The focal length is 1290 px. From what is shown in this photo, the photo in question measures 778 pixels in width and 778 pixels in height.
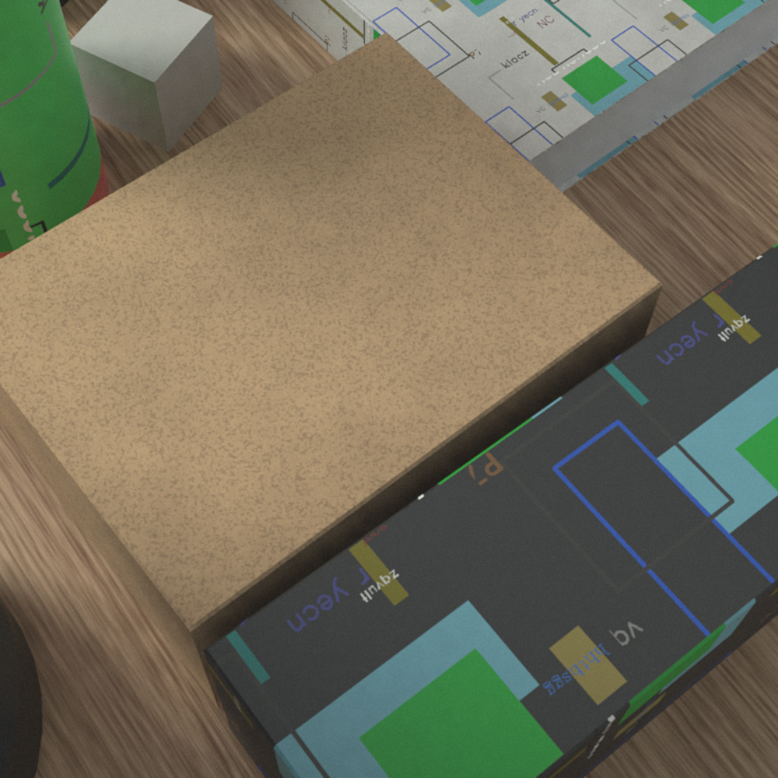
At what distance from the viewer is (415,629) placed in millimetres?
294

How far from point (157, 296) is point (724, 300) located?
0.15 meters

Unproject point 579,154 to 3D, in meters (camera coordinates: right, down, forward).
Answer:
(0.065, -0.080, 0.438)

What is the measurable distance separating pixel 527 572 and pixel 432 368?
61 millimetres

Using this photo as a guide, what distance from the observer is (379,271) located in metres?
0.35

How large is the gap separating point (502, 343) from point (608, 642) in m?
0.08

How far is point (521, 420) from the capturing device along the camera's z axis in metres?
0.35

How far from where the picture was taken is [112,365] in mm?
331

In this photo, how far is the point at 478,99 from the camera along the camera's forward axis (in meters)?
0.42

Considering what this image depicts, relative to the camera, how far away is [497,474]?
31.4 cm

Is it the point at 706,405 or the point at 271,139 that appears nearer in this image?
the point at 706,405

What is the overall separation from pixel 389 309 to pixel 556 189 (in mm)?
62

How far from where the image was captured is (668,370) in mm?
329

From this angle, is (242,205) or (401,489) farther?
(242,205)

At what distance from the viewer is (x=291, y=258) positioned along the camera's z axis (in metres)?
0.35

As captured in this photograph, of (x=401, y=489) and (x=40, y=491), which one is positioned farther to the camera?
(x=40, y=491)

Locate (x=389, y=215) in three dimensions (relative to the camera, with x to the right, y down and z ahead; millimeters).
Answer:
(0, -48, 356)
